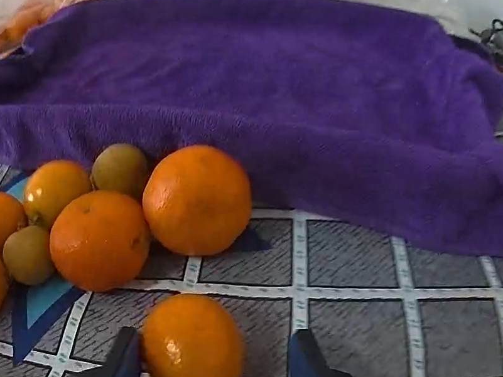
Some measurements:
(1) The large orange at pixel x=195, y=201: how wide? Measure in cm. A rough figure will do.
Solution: Close to 4 cm.
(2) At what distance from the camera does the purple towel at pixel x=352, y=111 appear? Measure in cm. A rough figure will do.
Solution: Approximately 20 cm.
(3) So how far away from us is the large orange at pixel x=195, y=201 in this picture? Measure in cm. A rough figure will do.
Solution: It's roughly 13 cm from the lens.
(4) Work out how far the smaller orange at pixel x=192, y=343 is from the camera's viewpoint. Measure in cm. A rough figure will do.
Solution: 11 cm.
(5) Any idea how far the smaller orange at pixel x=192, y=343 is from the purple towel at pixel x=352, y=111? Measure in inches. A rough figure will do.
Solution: I'd say 6 in.
